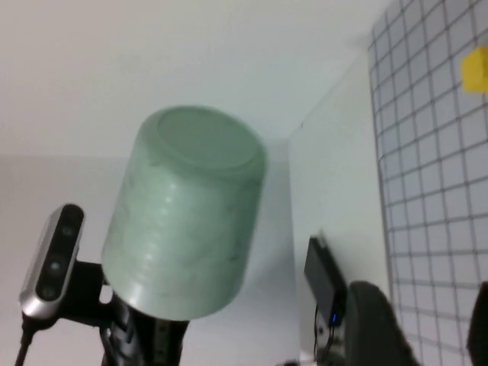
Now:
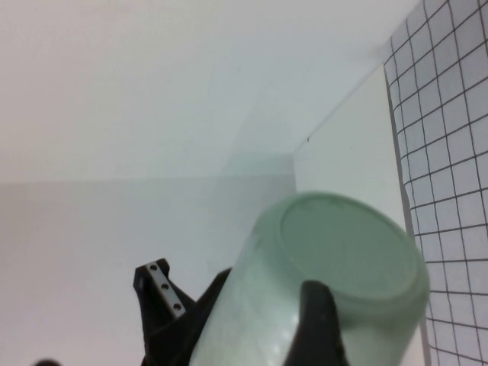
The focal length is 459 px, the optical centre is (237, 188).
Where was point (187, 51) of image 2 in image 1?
[185, 32]
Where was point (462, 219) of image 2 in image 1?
[423, 190]
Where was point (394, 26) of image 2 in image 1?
[376, 15]
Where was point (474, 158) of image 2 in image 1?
[435, 133]
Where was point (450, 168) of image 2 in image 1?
[415, 144]
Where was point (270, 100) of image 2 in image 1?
[263, 83]
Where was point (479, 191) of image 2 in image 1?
[438, 162]
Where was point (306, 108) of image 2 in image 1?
[298, 93]
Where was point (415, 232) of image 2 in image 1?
[386, 205]
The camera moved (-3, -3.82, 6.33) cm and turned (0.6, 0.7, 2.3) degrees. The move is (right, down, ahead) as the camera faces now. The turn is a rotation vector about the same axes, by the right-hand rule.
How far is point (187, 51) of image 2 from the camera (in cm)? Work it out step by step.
In image 1: (185, 32)
Lens distortion: small
With the camera's turn undone = (185, 32) rotated by (-0.6, -0.7, -2.3) degrees = (173, 39)
Disparity in x = 173 − 187 = -14 px
Pixels from centre = 173 − 237 = -64 px
Depth = (focal length × move right − pixels from centre × move ahead) / disparity = (459 × (-3) − (-64) × 6.33) / (-14) = (-1377 − (-405.12)) / (-14) = -971.88 / (-14) = 69.4 cm
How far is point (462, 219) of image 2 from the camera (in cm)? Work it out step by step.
In image 1: (423, 190)
Lens distortion: small
With the camera's turn undone = (423, 190) rotated by (-0.6, -0.7, -2.3) degrees = (417, 187)
Disparity in x = 417 − 462 = -45 px
Pixels from centre = 417 − 237 = 180 px
Depth = (focal length × move right − pixels from centre × move ahead) / disparity = (459 × (-3) − 180 × 6.33) / (-45) = (-1377 − 1139.4) / (-45) = -2516.4 / (-45) = 55.9 cm
